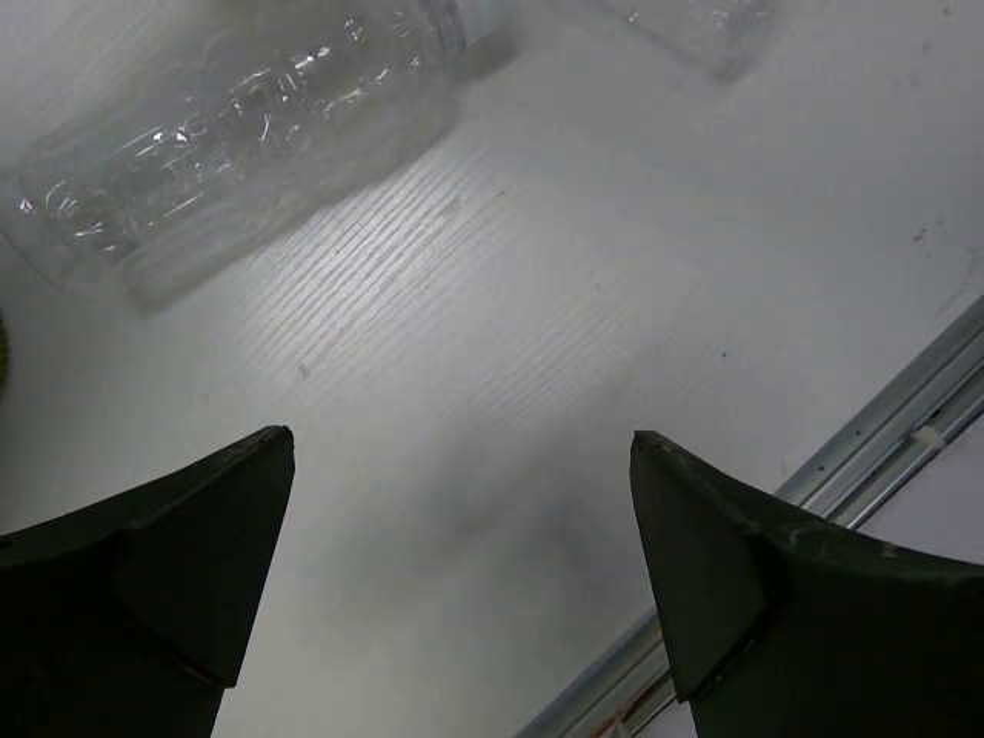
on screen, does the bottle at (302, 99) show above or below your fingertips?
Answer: above
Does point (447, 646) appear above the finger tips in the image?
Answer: nope
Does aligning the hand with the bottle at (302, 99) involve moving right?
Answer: nope
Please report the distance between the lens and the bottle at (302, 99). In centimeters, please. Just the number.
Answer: 27
